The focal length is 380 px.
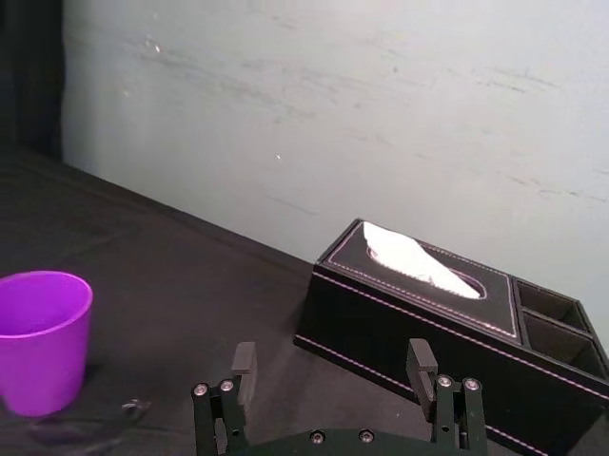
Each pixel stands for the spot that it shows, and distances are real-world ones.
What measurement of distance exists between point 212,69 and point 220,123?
0.104m

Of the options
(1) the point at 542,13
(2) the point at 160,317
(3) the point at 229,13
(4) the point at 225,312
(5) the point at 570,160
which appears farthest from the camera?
(3) the point at 229,13

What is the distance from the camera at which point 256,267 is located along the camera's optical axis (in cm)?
46.3

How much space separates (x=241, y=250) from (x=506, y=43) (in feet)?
1.596

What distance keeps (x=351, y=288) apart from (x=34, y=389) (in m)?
0.228

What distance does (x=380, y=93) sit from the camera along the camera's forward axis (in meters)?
0.634

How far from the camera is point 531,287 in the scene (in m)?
0.373

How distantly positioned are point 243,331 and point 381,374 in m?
0.135

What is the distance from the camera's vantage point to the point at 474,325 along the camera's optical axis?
11.36 inches

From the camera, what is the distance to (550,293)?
370 mm

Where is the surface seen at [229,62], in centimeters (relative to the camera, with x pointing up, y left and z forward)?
(33.3, 15.2, 72.1)

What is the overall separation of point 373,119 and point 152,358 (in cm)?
51.8

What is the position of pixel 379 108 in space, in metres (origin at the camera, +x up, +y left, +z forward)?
(0.216, -0.122, 0.642)

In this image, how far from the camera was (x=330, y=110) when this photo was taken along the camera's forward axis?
0.675 metres

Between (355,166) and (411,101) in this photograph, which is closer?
(411,101)

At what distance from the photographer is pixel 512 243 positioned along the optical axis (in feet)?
2.065

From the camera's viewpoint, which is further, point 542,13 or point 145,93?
point 145,93

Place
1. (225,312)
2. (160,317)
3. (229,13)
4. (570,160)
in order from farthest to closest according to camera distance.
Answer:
1. (229,13)
2. (570,160)
3. (225,312)
4. (160,317)

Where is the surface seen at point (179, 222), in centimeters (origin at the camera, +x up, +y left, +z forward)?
(1.6, 17.8, 51.8)

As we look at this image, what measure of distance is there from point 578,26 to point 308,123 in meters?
0.421

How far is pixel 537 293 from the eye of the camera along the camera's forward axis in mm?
371

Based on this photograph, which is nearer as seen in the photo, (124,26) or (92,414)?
(92,414)

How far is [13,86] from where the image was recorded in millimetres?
757
